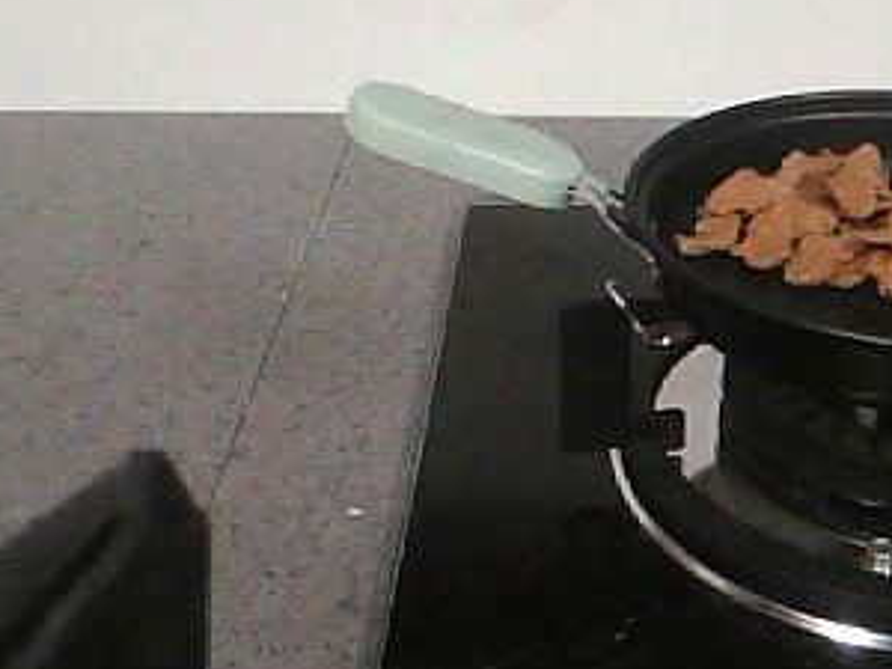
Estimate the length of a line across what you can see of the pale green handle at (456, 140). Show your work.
Actual size ≈ 6.3 cm
Endpoints: (350, 106), (579, 181)
Apparent size = √((579 − 350)² + (181 − 106)²) = 241 px
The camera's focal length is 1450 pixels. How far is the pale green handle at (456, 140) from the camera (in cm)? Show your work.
Distance = focal length × actual size ÷ apparent size = 1450 × 6.3 ÷ 241 = 37.9 cm
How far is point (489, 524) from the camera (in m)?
0.420
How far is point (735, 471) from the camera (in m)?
0.423
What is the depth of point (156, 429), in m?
0.465
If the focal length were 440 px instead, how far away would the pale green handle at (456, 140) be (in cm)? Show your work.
Distance = focal length × actual size ÷ apparent size = 440 × 6.3 ÷ 241 = 11.5 cm
